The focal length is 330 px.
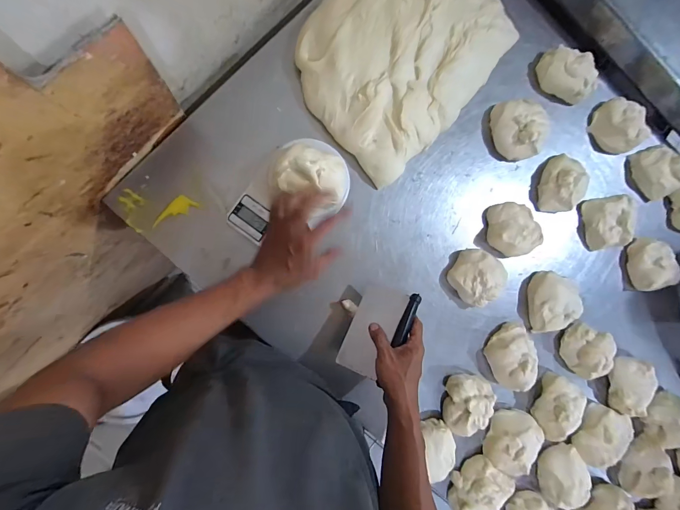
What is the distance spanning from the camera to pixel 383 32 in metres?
0.56

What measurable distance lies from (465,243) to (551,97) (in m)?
0.38

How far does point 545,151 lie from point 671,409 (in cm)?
57.9

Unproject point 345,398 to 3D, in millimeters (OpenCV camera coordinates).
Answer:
(10, 261, 599)

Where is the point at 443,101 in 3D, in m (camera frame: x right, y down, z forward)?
(0.187, -0.277, 0.590)

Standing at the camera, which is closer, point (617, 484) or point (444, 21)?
point (444, 21)

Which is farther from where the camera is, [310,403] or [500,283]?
[500,283]

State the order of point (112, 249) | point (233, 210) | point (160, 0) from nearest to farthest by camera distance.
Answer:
1. point (160, 0)
2. point (233, 210)
3. point (112, 249)

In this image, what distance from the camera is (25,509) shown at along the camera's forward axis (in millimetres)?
175

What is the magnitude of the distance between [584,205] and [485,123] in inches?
10.86

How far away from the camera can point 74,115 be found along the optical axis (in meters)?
0.39

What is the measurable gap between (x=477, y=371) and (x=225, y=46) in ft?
2.52

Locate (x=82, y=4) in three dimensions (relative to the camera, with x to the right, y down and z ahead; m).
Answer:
(-0.275, -0.266, 0.349)

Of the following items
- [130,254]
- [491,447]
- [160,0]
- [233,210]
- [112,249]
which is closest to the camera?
[160,0]

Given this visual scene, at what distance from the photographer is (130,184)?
1.848ft

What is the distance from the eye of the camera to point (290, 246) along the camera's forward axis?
1.484 feet

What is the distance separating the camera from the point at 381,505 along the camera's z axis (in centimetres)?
42.8

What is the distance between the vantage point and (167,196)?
57.3 cm

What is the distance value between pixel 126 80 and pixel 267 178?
228 mm

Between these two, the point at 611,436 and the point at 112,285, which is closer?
the point at 611,436

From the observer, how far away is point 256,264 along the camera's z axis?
18.37 inches

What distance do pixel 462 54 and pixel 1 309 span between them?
917 millimetres

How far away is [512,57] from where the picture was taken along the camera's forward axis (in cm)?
68.9
